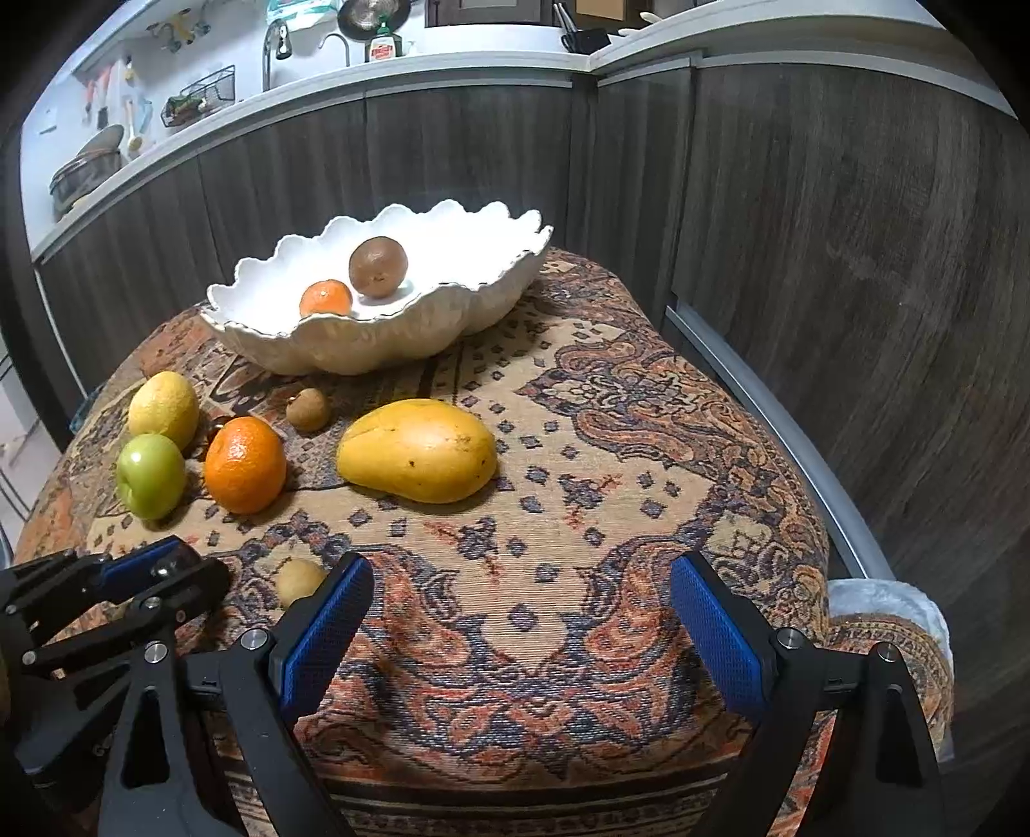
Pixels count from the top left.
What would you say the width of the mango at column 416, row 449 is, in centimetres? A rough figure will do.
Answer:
Roughly 4 cm.
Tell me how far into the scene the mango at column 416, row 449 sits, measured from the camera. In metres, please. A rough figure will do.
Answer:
Roughly 0.15 m.
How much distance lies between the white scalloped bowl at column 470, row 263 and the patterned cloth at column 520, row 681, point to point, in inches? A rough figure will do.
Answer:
Roughly 13 in.
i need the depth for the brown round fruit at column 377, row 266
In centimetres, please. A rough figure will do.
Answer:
Roughly 29 cm.
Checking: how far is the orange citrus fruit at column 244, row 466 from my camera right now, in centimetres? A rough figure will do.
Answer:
Roughly 15 cm.
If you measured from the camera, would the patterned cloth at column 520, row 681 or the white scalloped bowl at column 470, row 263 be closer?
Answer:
The patterned cloth.
